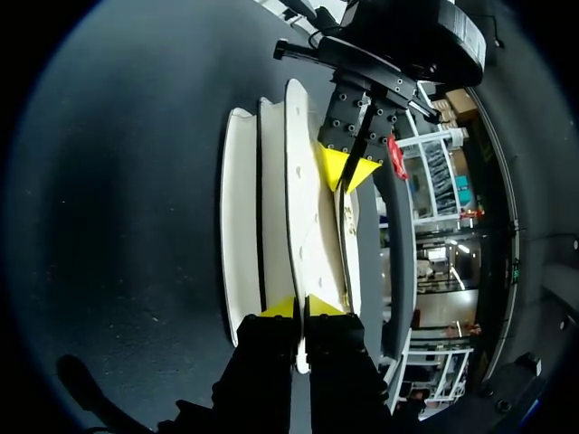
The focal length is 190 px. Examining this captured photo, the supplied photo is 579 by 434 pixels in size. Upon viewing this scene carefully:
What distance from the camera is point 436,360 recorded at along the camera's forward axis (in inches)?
68.54

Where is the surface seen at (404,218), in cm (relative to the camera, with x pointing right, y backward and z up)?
(63.1, -103.0, 3.4)

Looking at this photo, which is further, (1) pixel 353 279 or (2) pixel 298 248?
(1) pixel 353 279

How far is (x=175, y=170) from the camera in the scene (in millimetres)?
103

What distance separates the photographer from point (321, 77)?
0.335m

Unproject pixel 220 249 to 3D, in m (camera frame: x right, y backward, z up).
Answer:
(-0.056, -0.127, -0.018)

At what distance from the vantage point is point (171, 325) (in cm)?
8.7

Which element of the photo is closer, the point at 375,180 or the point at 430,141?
the point at 375,180

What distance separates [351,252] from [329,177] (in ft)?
0.234

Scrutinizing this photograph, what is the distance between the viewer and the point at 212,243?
12.2 cm

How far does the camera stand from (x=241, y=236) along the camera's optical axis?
0.135m

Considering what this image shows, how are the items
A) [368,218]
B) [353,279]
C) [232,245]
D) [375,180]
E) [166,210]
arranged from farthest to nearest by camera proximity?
[375,180] → [368,218] → [353,279] → [232,245] → [166,210]

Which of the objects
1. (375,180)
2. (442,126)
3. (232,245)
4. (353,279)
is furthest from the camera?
(442,126)

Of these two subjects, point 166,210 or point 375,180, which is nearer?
point 166,210

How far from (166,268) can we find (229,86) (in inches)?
6.63

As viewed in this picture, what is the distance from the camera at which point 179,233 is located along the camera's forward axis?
10.4 cm

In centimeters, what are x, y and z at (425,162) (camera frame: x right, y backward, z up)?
(176.8, -217.2, 86.9)

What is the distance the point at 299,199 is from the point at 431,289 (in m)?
5.195

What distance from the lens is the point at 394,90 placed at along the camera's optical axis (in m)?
0.105

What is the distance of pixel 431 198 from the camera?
6.985 ft

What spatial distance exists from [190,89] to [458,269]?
5.364m

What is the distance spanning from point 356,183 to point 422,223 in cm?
259.7

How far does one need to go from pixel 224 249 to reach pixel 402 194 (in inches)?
46.83
